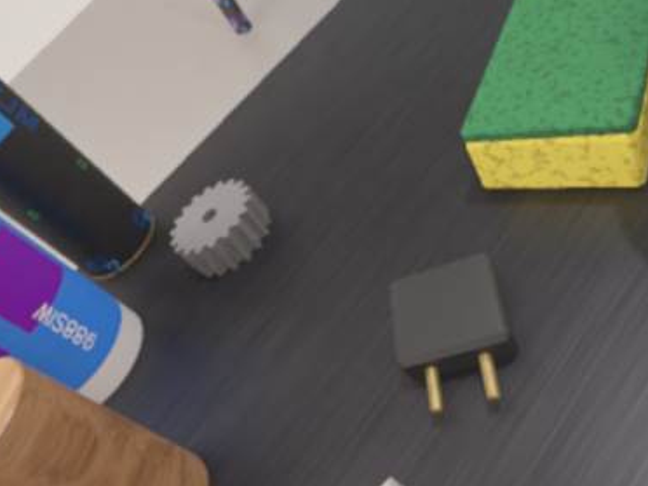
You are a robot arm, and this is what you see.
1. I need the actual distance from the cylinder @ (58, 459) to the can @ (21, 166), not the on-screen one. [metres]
roughly 0.176m
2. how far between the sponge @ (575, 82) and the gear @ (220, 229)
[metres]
0.176m
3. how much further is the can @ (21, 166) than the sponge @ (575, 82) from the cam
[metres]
About 0.085m.
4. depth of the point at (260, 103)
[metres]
Depth: 0.393m.
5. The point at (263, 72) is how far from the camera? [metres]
I'd say 2.138m.
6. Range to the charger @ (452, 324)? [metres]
It's roughly 0.187m from the lens.
